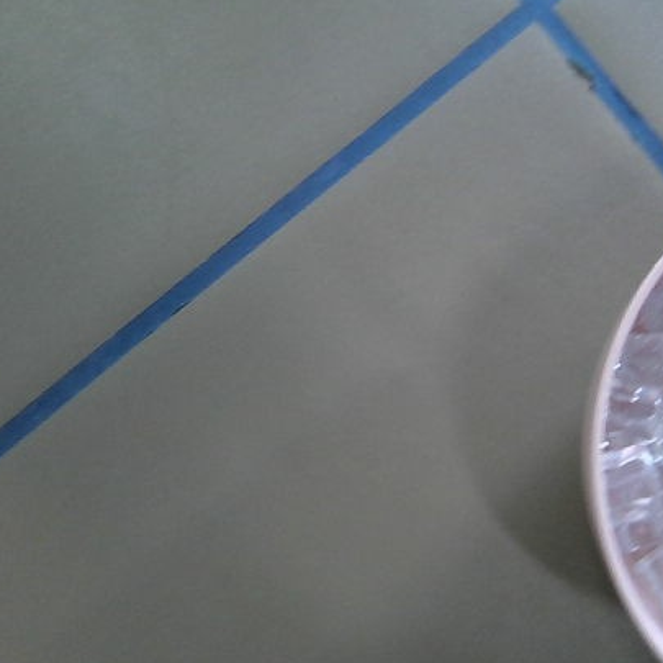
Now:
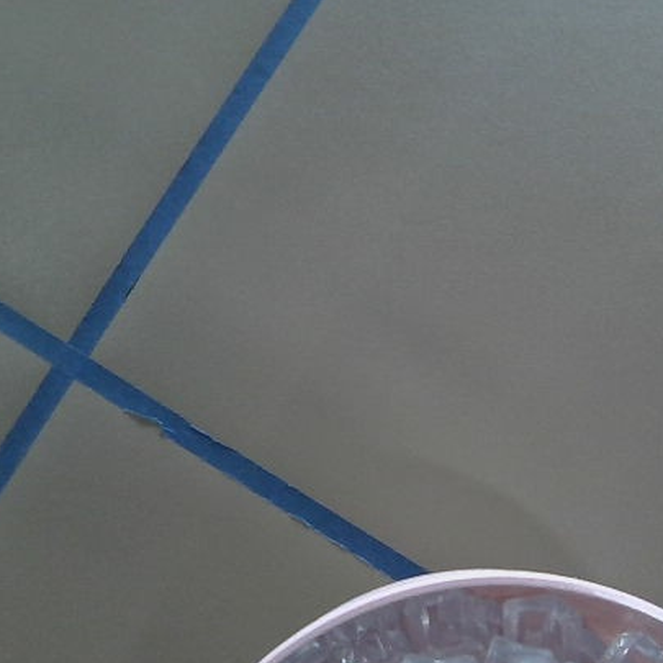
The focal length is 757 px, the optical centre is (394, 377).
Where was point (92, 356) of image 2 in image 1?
[554, 8]
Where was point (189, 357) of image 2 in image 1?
[632, 34]
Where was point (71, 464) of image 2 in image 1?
[511, 87]
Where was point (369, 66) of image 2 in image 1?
out of view
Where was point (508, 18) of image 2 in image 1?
out of view
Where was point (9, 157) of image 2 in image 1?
out of view
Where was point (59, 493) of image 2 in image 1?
[495, 107]
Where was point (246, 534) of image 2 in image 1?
[635, 191]
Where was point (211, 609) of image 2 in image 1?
[589, 242]
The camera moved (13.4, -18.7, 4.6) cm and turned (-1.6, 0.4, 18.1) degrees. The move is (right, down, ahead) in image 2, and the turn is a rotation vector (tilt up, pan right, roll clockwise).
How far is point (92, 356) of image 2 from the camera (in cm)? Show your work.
Same point in image 1: (554, 8)
Lens distortion: small
With the camera's turn undone = (554, 8) rotated by (1.6, -0.4, -18.1) degrees = (423, -49)
Shift in y = -49 - 356 = -405 px
Pixels from centre = -49 - 377 = -426 px
Depth = (focal length * move down - pixels from centre * move ahead) / shift = (757 * (-18.7) - (-426) * 4.6) / (-405) = (-14155.9 - (-1959.6)) / (-405) = -12196.3 / (-405) = 30.1 cm
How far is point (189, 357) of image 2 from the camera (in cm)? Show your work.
Same point in image 1: (632, 34)
Lens distortion: small
With the camera's turn undone = (632, 34) rotated by (1.6, -0.4, -18.1) degrees = (507, -48)
Shift in y = -48 - 357 = -405 px
Pixels from centre = -48 - 377 = -425 px
Depth = (focal length * move down - pixels from centre * move ahead) / shift = (757 * (-18.7) - (-425) * 4.6) / (-405) = (-14155.9 - (-1955)) / (-405) = -12200.9 / (-405) = 30.1 cm
